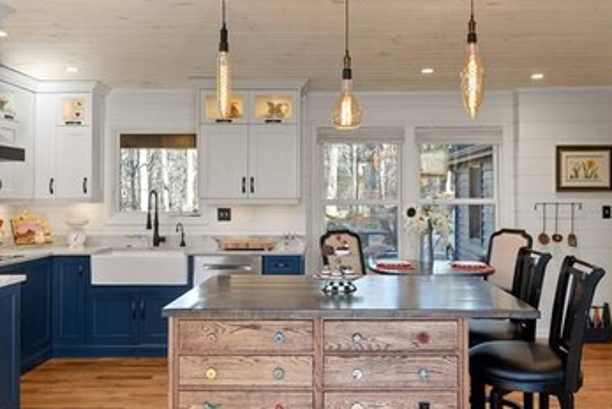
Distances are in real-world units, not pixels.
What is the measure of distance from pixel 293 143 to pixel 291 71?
73 centimetres

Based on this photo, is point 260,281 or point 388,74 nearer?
point 260,281

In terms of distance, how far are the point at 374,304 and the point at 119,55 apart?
10.5 ft

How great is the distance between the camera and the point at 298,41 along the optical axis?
4.46 meters

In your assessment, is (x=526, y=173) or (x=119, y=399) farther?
(x=526, y=173)

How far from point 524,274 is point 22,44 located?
12.0 ft

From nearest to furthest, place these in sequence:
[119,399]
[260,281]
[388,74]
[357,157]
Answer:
[260,281], [119,399], [388,74], [357,157]

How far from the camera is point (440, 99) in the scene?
6.45 metres

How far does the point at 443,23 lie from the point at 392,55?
3.04ft

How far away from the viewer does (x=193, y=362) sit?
260 centimetres

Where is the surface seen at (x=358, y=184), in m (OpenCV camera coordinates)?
(0.54, -0.21, 6.62)

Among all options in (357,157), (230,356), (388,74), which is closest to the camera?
(230,356)

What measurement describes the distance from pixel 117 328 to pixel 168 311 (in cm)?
323

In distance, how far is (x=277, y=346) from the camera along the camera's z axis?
2596 millimetres

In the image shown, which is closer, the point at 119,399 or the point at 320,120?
the point at 119,399

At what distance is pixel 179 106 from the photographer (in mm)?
6359

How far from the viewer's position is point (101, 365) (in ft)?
17.4

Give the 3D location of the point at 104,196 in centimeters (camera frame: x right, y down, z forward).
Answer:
(-193, -8, 636)

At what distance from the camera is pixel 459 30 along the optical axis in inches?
161

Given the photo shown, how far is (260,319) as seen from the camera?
2.59 meters

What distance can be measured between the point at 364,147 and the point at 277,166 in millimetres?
1084

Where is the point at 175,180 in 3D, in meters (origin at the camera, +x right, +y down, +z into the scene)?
(-1.27, -0.23, 6.40)

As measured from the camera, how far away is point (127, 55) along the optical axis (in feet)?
16.1
